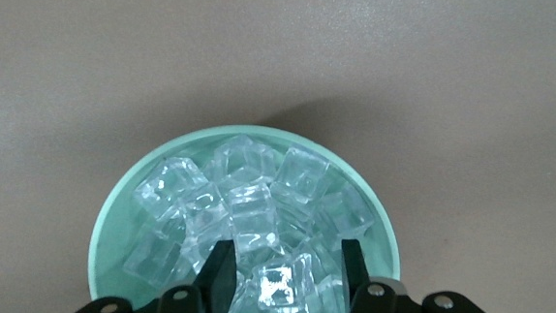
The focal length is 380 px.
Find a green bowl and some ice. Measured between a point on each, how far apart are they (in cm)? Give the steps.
Green bowl: at (121, 218), depth ≈ 17.1 cm
Ice: at (175, 176), depth ≈ 18.2 cm
Difference in the image plane ≈ 2.8 cm
Depth difference = 18.2 − 17.1 = 1.1 cm
Straight-line distance = √(difference in the image plane² + depth difference²) = √(2.8² + 1.1²) = 3.0 cm
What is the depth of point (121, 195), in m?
0.164
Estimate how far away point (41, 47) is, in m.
0.198
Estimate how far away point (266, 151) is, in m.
0.188
